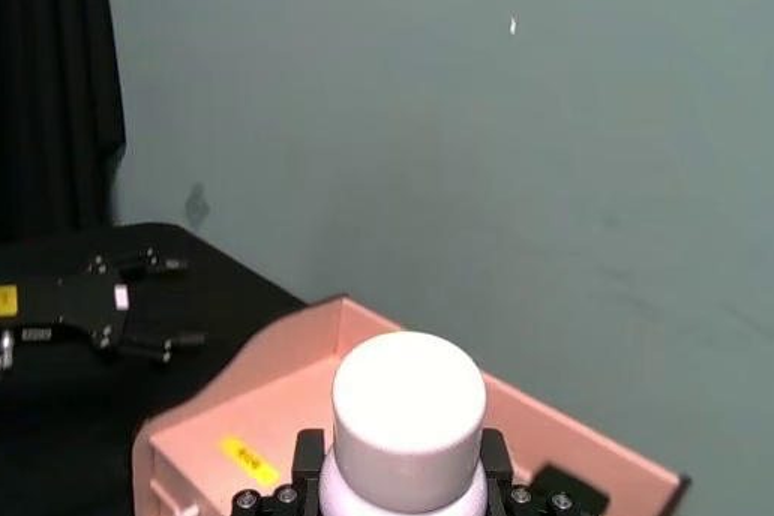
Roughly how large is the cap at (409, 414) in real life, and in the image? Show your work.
Real size: about 4.0 cm
Edge pixels: (409, 332), (409, 512)
Apparent size = 512 - 332 = 180 px
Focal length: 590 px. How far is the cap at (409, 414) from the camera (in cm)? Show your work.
Distance from the camera = focal length * real size / apparent size = 590 * 4.0 / 180 = 13.1 cm
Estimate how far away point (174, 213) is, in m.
0.968
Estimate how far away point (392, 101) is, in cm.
61.6
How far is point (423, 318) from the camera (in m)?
0.653
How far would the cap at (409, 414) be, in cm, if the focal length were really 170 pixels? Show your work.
Distance from the camera = focal length * real size / apparent size = 170 * 4.0 / 180 = 3.8 cm
